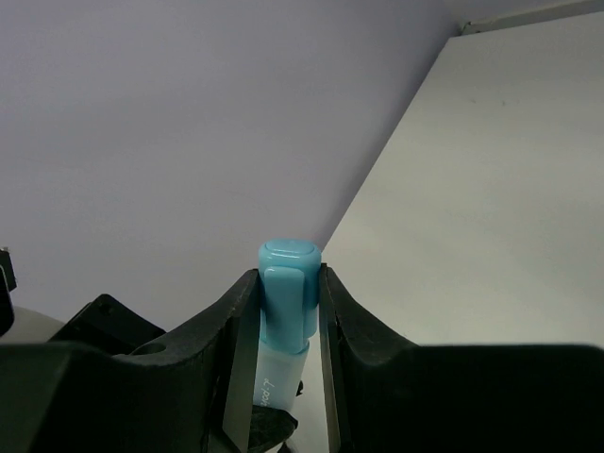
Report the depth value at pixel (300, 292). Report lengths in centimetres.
13.3 centimetres
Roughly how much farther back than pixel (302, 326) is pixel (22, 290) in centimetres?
34.2 centimetres
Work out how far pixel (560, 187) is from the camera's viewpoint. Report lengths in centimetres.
40.2 centimetres
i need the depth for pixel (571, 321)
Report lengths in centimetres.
34.1 centimetres
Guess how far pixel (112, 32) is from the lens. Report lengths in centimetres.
44.8 centimetres
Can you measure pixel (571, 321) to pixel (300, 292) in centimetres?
33.0 centimetres
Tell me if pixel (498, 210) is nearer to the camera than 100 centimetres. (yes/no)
Yes
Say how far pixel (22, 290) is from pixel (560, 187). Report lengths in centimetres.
66.7 centimetres
